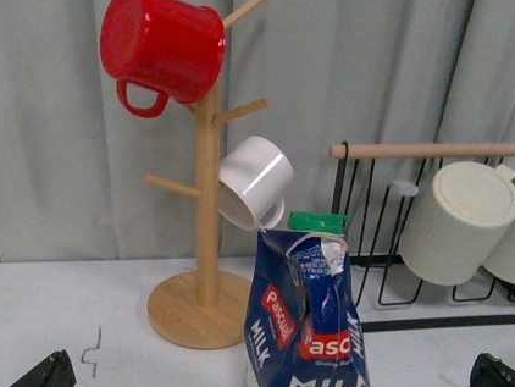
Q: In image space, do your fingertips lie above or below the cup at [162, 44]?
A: below
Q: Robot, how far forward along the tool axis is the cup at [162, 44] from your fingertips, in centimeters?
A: 28.4 cm
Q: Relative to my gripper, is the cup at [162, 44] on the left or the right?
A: left
